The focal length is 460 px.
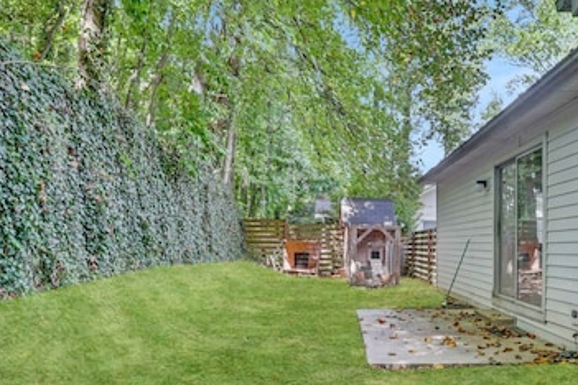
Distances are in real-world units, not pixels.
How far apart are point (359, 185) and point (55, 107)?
720cm

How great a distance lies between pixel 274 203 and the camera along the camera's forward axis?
69.1 ft

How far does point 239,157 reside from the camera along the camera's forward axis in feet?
60.2

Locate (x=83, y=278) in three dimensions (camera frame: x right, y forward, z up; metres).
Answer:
(-2.30, 5.13, -0.99)

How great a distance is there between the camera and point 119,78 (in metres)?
8.35

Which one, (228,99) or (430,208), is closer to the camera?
(228,99)

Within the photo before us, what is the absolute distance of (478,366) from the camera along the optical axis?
149 inches

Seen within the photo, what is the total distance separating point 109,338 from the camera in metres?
4.11

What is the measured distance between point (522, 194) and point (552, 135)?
1047 mm

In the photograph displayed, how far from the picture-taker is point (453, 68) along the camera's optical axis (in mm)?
6158

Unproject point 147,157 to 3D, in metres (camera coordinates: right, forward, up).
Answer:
(-2.25, 7.54, 0.51)

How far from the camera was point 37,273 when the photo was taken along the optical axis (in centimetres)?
435

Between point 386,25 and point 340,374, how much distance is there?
13.8 ft

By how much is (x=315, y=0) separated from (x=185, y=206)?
446 cm

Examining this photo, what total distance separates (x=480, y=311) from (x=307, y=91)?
507 centimetres

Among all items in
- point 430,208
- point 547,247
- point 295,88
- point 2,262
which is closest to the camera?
point 2,262

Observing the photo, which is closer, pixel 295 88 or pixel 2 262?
pixel 2 262

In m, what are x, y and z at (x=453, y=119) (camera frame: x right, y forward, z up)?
(5.20, 14.57, 2.22)

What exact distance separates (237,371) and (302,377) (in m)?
0.57

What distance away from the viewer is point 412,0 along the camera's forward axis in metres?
5.97

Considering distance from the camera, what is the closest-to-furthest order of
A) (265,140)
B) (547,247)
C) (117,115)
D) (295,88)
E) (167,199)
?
(547,247) → (117,115) → (167,199) → (295,88) → (265,140)

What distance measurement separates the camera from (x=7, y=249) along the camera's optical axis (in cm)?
392

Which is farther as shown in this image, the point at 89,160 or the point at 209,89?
the point at 209,89
